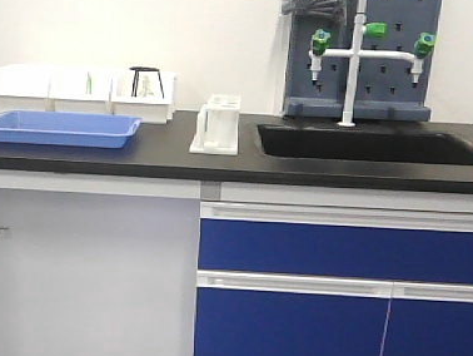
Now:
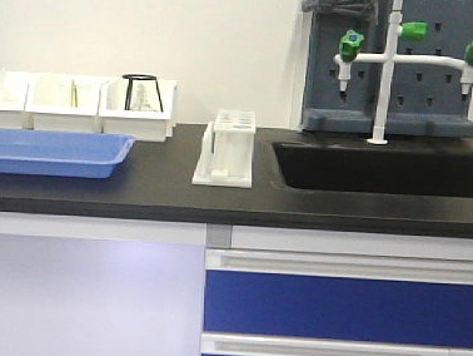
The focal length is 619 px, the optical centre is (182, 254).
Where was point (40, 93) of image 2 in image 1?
[60, 82]
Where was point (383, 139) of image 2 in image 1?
[351, 122]
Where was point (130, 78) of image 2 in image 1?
[136, 70]
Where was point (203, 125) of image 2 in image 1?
[198, 111]
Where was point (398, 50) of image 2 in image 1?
[362, 46]
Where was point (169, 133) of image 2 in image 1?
[169, 116]
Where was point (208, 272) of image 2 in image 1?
[202, 220]
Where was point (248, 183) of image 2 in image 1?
[234, 152]
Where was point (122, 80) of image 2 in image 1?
[129, 72]
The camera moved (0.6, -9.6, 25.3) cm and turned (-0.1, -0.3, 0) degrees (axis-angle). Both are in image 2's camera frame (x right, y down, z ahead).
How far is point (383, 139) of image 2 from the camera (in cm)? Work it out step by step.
In image 1: (351, 122)
Lens distortion: small
Corrected for the turn = (351, 122) rotated by (0.1, 0.3, 0) degrees = (355, 121)
Disparity in x = 355 - 383 = -28 px
Pixels from centre = 355 - 182 = 173 px
Depth = (focal length * move right - pixels from centre * move ahead) / disparity = (619 * 0.6 - 173 * 25.3) / (-28) = (371.4 - 4376.9) / (-28) = -4005.5 / (-28) = 143.1 cm
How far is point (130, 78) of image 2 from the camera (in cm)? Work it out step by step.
In image 1: (136, 70)
Lens distortion: small
Corrected for the turn = (136, 70) rotated by (0.1, 0.3, 0) degrees = (139, 69)
Disparity in x = 139 - 130 = 9 px, too small to triangulate
Depth by eye ≈ 135.8 cm
